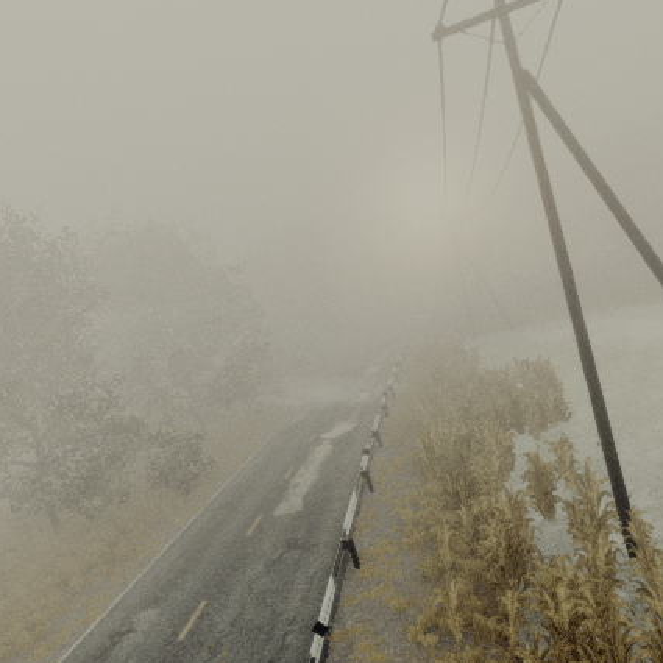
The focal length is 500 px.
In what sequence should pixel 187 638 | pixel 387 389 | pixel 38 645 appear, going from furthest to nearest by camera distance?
pixel 387 389 > pixel 38 645 > pixel 187 638

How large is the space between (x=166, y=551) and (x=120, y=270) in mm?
22869

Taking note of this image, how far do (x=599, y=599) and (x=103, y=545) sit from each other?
63.5ft

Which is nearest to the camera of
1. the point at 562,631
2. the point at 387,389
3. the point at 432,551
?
the point at 562,631

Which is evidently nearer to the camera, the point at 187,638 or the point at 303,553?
the point at 187,638

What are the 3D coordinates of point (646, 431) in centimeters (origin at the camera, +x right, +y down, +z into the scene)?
(1126, 358, 1775)

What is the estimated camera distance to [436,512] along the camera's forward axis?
47.0ft

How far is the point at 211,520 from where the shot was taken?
780 inches

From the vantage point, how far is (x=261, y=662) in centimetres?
1052

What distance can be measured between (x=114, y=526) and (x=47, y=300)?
418 inches

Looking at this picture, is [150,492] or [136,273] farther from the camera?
[136,273]

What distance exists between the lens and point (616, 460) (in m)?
10.8

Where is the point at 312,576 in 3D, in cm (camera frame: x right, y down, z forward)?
(-50, 659, 1339)

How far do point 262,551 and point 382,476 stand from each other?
592cm

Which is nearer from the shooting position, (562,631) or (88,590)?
(562,631)

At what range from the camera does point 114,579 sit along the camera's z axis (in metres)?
17.4

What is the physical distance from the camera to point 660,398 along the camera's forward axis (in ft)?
67.7
